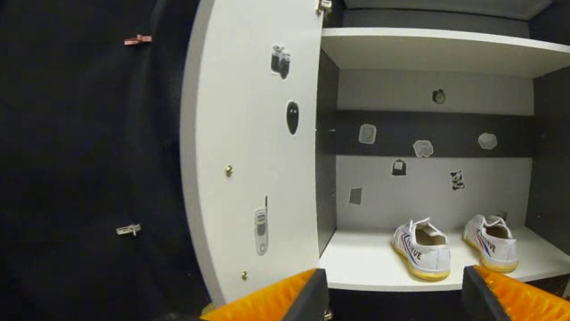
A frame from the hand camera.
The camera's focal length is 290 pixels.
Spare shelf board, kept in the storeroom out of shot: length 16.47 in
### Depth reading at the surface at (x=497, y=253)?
13.8 inches

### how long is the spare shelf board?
16.47 in

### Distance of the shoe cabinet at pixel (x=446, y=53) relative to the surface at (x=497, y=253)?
16.7 inches

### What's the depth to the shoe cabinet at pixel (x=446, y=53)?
16.6 inches

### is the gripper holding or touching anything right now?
No, the gripper looks open and empty.

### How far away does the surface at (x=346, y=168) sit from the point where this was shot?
26.0 inches

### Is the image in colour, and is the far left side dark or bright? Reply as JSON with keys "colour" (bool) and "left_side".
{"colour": true, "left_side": "dark"}

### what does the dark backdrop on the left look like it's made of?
black fabric

